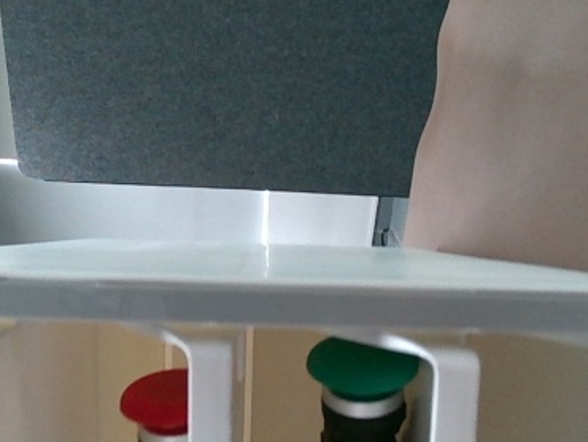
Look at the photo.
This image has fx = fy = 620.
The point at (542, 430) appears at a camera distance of 9.4 in.
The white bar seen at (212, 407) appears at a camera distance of 6.5 in.
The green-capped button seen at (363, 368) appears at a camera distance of 8.0 in.
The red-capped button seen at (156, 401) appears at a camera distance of 8.3 in.
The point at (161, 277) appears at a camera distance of 6.5 in.
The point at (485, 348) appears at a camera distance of 7.3 in.
